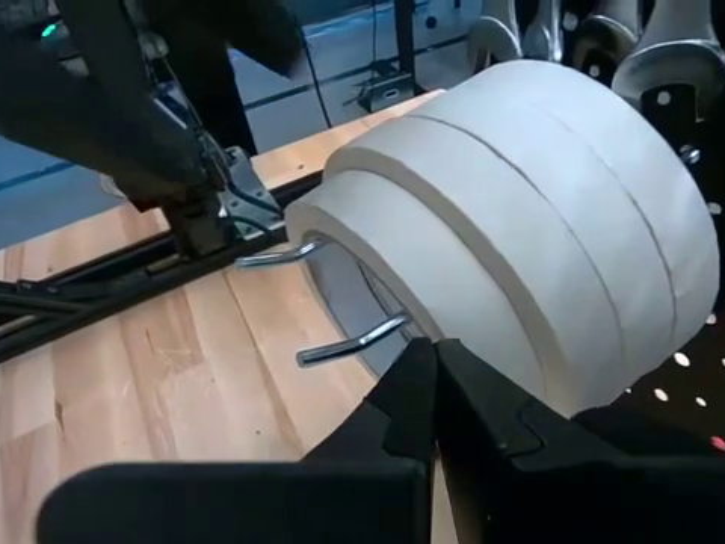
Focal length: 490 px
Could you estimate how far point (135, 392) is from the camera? 43.4 cm.
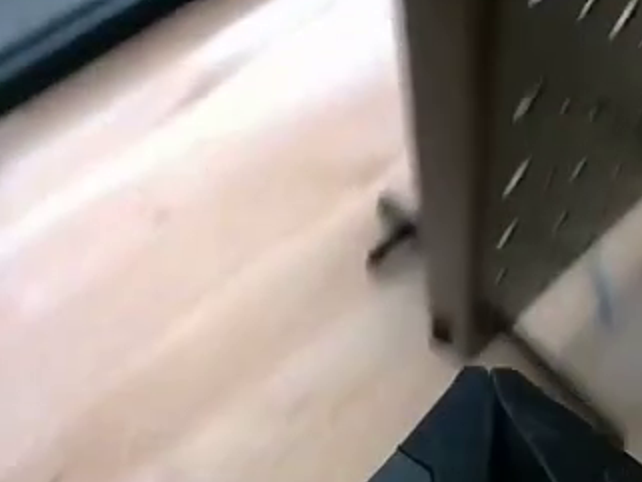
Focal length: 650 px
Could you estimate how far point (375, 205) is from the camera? 28.9 cm.
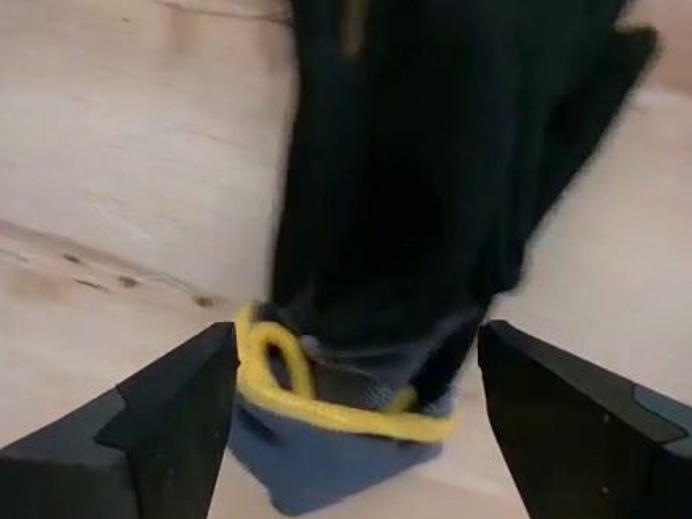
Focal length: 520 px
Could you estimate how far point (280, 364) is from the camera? 13.7 cm.
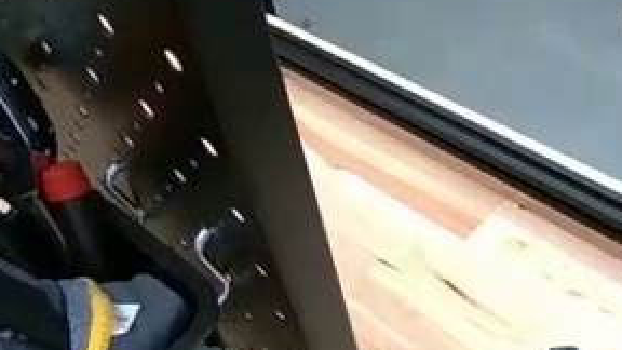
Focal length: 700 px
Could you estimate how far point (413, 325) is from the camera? 42.1 cm.
